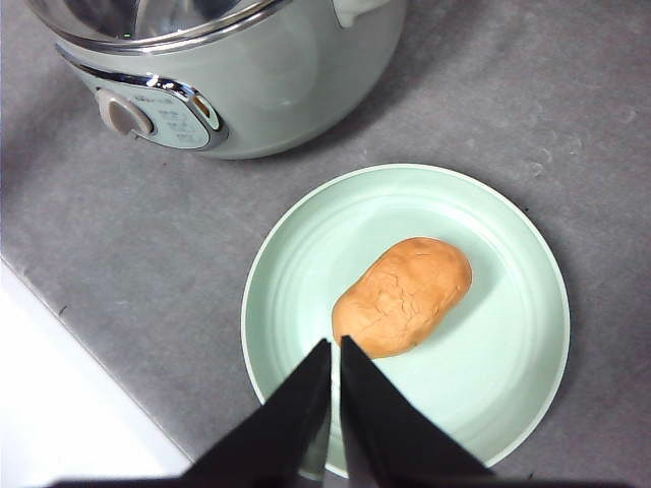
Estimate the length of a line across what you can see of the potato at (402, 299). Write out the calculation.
Actual span ≈ 5.0 cm
Edges: (369, 268), (433, 329)
Span in pixels = √((433 − 369)² + (329 − 268)²) = 88 px
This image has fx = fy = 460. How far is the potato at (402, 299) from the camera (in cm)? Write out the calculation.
Distance = focal length × actual span / span in pixels = 460 × 5.0 / 88 = 26.1 cm
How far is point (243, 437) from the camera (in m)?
0.077
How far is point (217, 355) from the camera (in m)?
0.327
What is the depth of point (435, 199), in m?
0.317
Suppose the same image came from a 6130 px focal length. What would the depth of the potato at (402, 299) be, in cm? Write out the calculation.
Distance = focal length × actual span / span in pixels = 6130 × 5.0 / 88 = 348.3 cm
